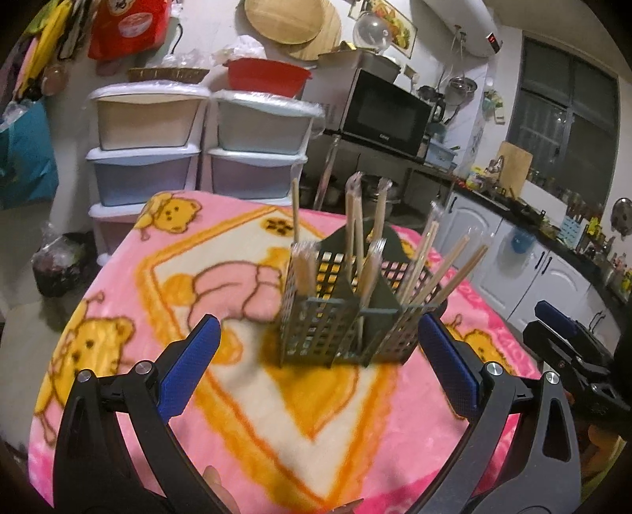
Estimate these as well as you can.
1. what depth is pixel (433,418) at
Approx. 220 millimetres
2. Camera-wise, pixel (168,279) or pixel (467,179), which is closer?
Pixel (168,279)
3. At what distance from the camera does pixel (474,265) appear?
Approx. 221 millimetres
4. Give me the depth of pixel (201,312).
Approx. 286 millimetres
5. Pixel (511,353): more than 640 millimetres from the lens or not?
Nope
6. How far from the camera would you say pixel (334,374) is?
Approx. 262 millimetres
